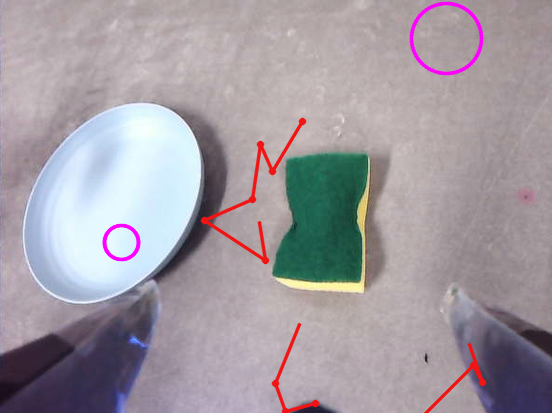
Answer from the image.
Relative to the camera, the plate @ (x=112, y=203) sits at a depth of 41.3 cm.
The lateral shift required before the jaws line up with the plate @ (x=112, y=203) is 18.8 cm left.
